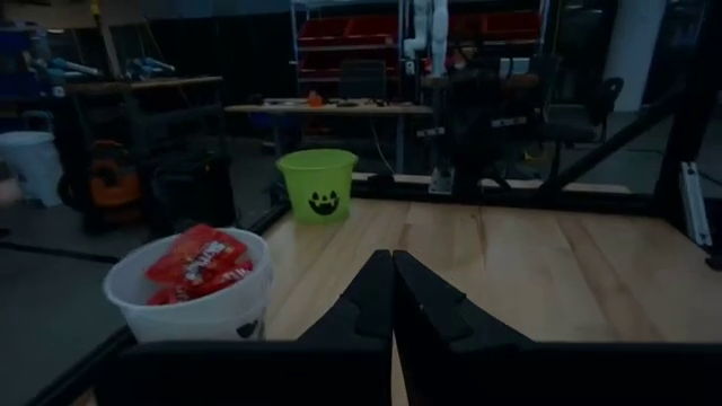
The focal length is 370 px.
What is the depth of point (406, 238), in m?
0.63
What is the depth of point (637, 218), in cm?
67.9
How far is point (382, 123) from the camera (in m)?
3.09
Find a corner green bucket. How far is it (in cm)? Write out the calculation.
Pixel: (317, 169)
Endpoints: (287, 186), (350, 186)
Span in pixels = 350 - 287 = 63 px
Actual span ≈ 11.9 cm
Distance = focal length * actual span / span in pixels = 370 * 11.9 / 63 = 69.9 cm
